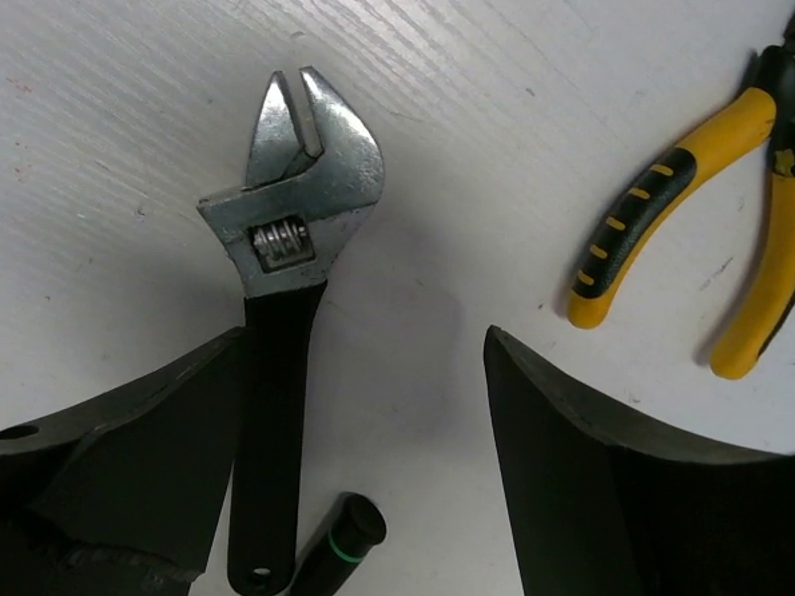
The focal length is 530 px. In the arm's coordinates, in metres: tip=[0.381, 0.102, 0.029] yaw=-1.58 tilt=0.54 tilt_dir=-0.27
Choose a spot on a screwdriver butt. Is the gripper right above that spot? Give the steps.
Screwdriver butt: pixel (344, 541)
Where the gripper would land: (361, 315)
Gap right in the picture ≈ -0.008 m
Gap up in the picture ≈ -0.083 m
Picture right, in the arm's axes = (cos(yaw), sin(yaw)) = (cos(-1.58), sin(-1.58)) = (-0.009, -1.000)
Picture up, in the arm's axes = (-sin(yaw), cos(yaw)) = (1.000, -0.009)
Move = gap right × picture right + gap up × picture up = -0.008 × (-0.009, -1.000) + (-0.083) × (1.000, -0.009) = (-0.083, 0.009) m
Goal = tip + move = (0.381, 0.102) + (-0.083, 0.009) = (0.298, 0.111) m
Length of the move = √((-0.083)² + 0.009²) = 0.083 m
Lined up (within 0.02 m)? 0.083 ≥ 0.02, so no
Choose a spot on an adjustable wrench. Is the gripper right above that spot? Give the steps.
Adjustable wrench: pixel (291, 222)
Where the gripper would land: (361, 315)
Gap right in the picture ≈ -0.019 m
Gap up in the picture ≈ 0.033 m
Picture right, in the arm's axes = (cos(yaw), sin(yaw)) = (cos(-1.58), sin(-1.58)) = (-0.009, -1.000)
Picture up, in the arm's axes = (-sin(yaw), cos(yaw)) = (1.000, -0.009)
Move = gap right × picture right + gap up × picture up = -0.019 × (-0.009, -1.000) + 0.033 × (1.000, -0.009) = (0.033, 0.019) m
Goal = tip + move = (0.381, 0.102) + (0.033, 0.019) = (0.414, 0.121) m
Length of the move = √(0.033² + 0.019²) = 0.038 m
Lined up (within 0.02 m)? 0.038 ≥ 0.02, so no
